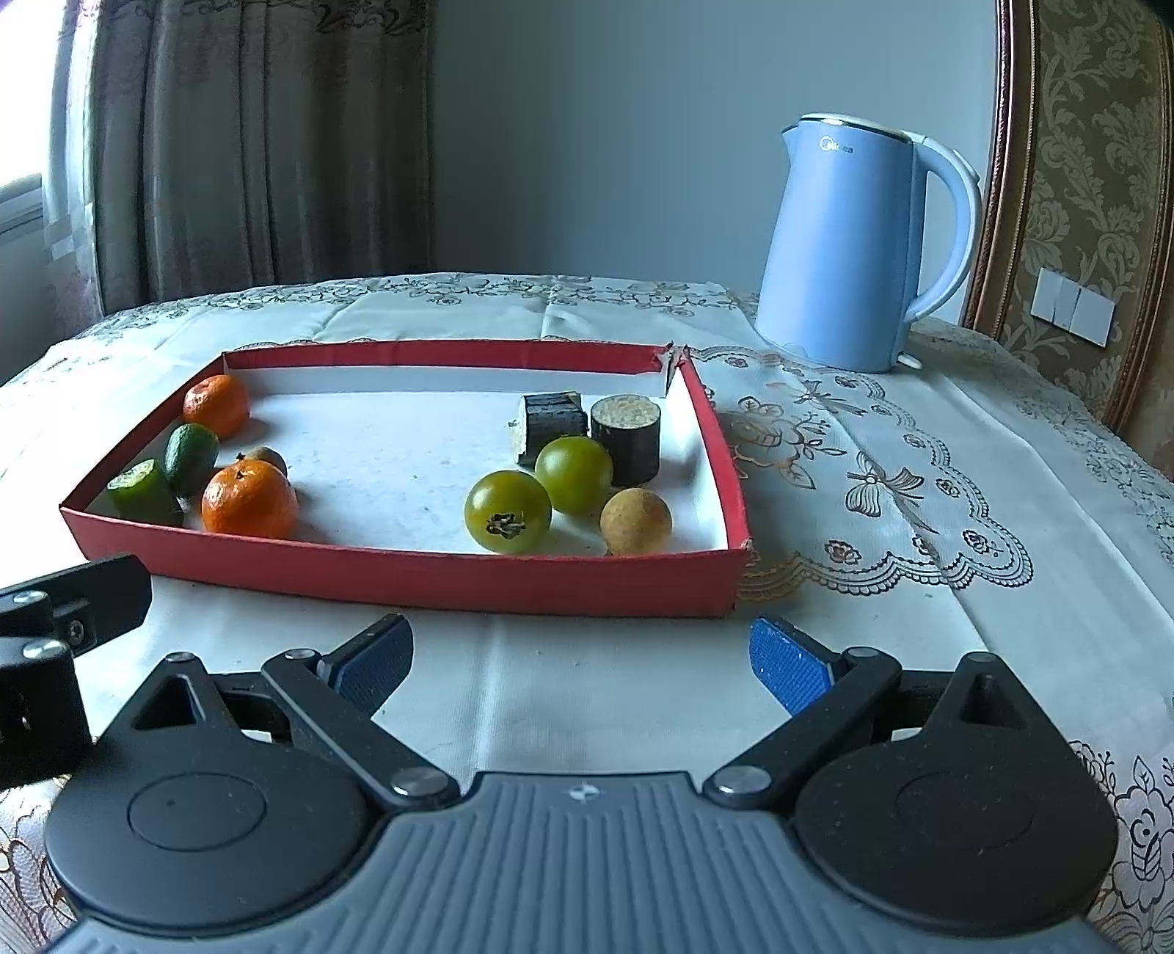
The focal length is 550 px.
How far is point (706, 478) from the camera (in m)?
0.254
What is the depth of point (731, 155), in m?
0.945
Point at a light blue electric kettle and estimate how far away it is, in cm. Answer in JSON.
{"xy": [855, 246], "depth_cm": 39.6}
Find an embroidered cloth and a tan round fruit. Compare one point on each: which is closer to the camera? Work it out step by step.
Embroidered cloth: pixel (918, 514), depth ~ 27.0 cm
Tan round fruit: pixel (635, 522), depth ~ 21.3 cm
Comparison: 21.3 < 27.0
Closer to the camera: tan round fruit
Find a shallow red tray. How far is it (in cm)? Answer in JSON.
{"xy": [412, 577], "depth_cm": 18.0}
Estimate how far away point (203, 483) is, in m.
0.233
